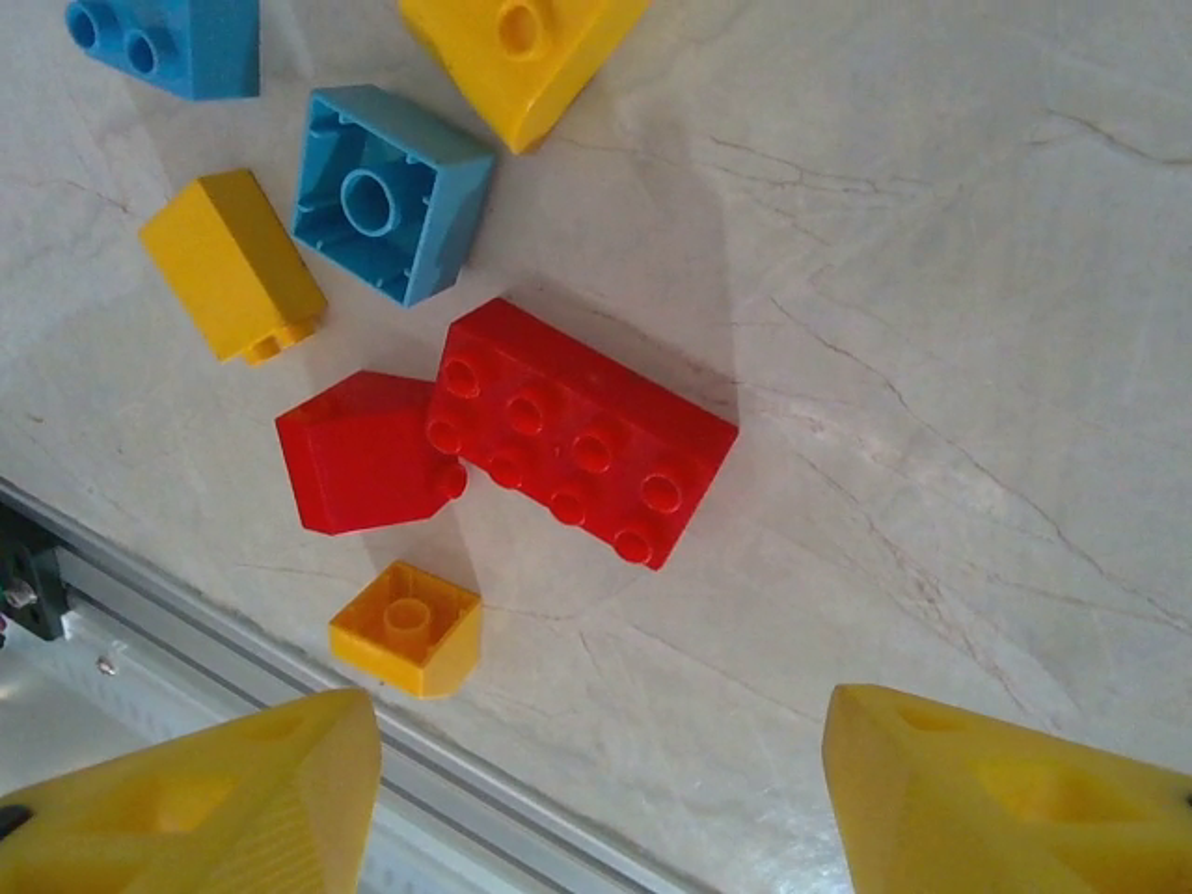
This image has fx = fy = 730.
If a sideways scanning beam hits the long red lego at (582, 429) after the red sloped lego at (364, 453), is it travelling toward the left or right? right
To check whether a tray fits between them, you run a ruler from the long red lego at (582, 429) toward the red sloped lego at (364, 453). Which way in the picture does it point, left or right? left
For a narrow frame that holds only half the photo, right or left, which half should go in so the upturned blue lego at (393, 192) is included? left
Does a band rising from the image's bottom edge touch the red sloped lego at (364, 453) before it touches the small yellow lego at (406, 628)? no
